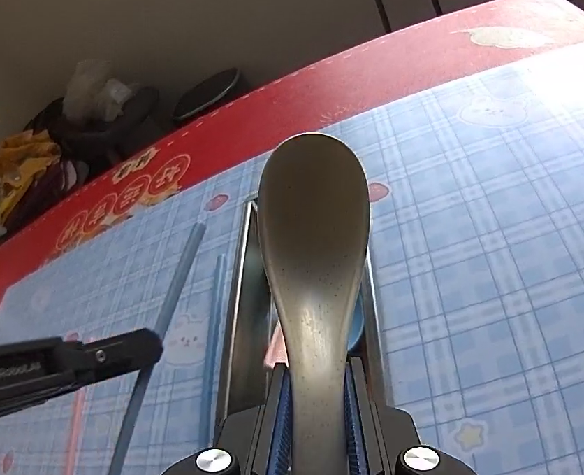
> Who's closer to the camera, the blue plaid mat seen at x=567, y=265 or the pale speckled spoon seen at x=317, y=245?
the pale speckled spoon
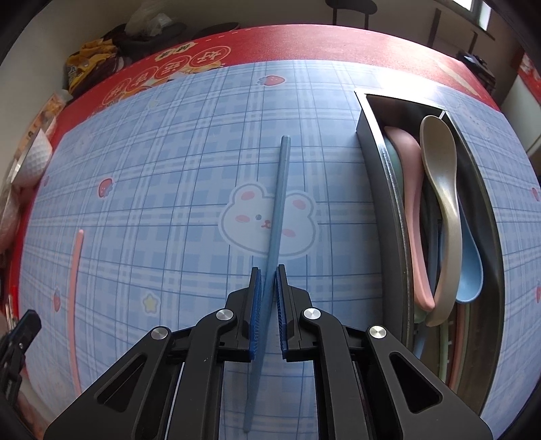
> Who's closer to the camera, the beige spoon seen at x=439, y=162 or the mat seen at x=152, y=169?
the beige spoon
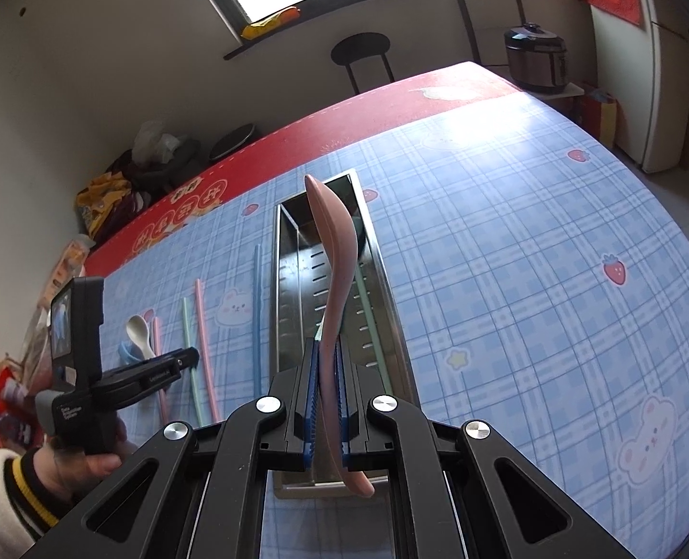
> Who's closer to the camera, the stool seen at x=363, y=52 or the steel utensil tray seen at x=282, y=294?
the steel utensil tray
